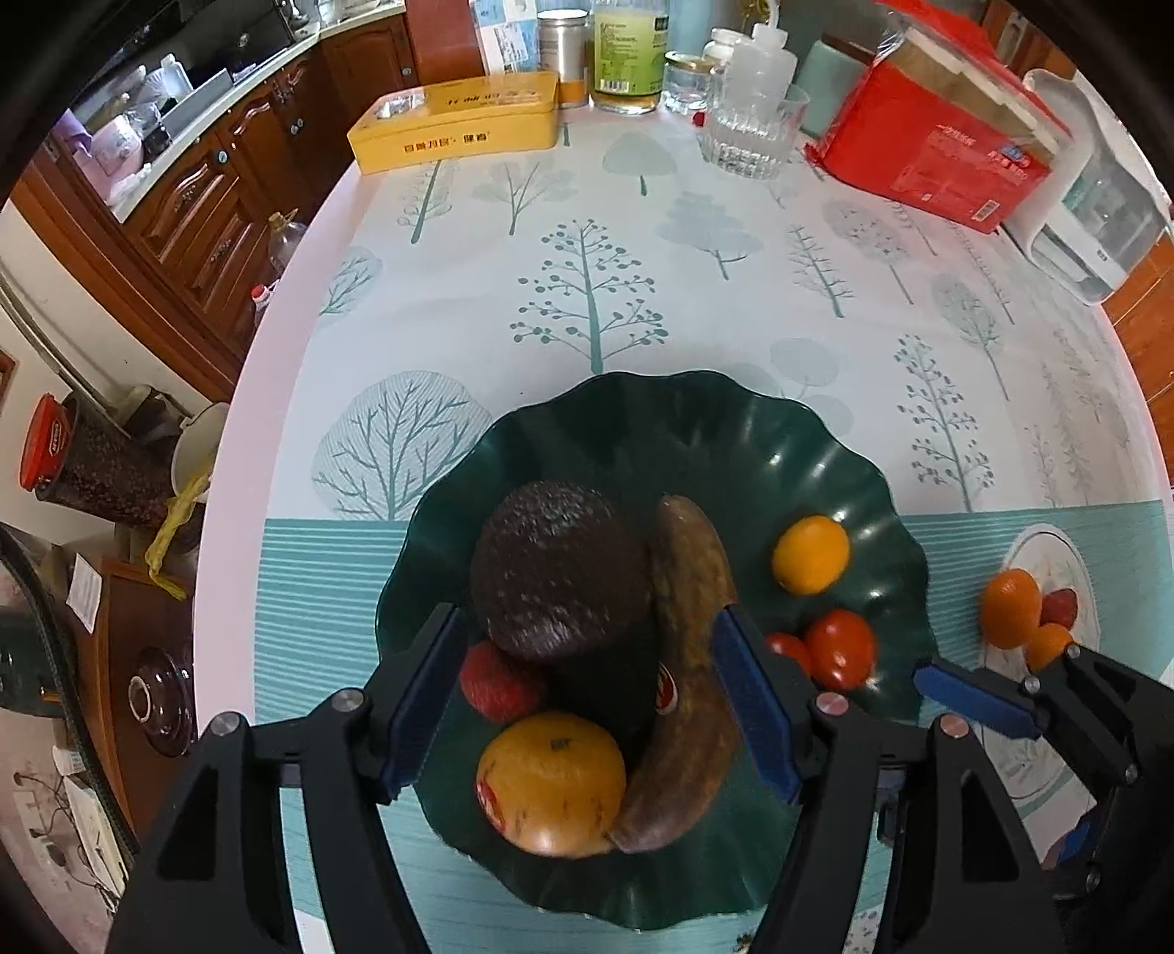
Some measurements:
> Reading this photo right to left, which comes first, the avocado or the orange seen at column 813, row 551?
The orange
> Tapping the avocado on its left side as the camera sees it: will that move the avocado away from the orange seen at column 813, row 551?
No
